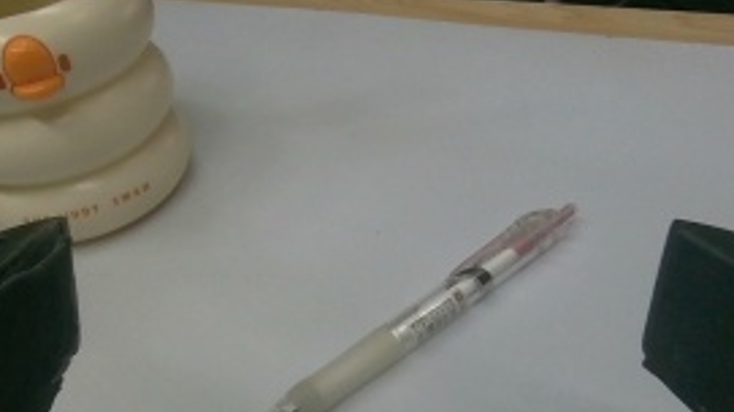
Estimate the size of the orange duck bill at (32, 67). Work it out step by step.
True size ≈ 2.1 cm
Edge pixels: (32, 36), (32, 98)
Size in the image = 98 - 36 = 62 px
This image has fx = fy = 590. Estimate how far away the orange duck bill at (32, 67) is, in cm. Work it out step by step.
Distance = focal length × true size / size in the image = 590 × 2.1 / 62 = 20.0 cm
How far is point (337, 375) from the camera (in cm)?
18.1
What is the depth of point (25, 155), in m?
0.223
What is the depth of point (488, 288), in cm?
20.4
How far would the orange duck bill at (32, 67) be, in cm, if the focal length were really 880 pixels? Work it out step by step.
Distance = focal length × true size / size in the image = 880 × 2.1 / 62 = 29.8 cm
